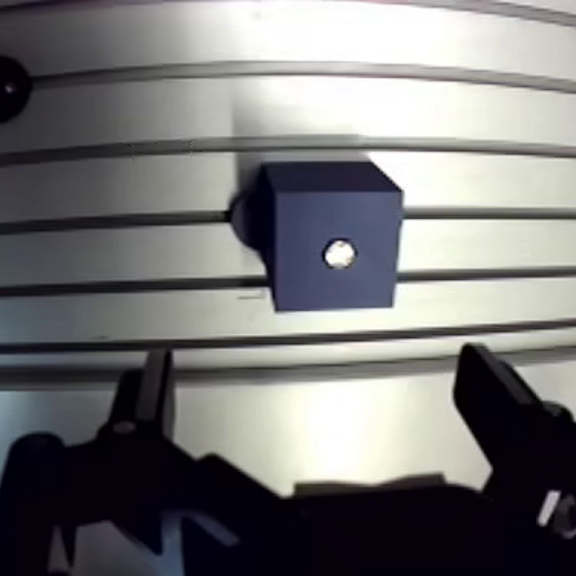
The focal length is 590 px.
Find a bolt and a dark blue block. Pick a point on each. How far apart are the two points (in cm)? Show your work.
Bolt: pixel (340, 253), depth ~ 33.3 cm
Dark blue block: pixel (304, 207), depth ~ 32.2 cm
Difference across the image ~ 3.4 cm
Depth difference = 33.3 - 32.2 = 1.1 cm
Total distance = sqrt(difference across the image**2 + depth difference**2) = sqrt(3.4**2 + 1.1**2) = 3.6 cm
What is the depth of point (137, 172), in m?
0.381
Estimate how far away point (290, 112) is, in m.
0.364
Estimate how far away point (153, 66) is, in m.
0.349
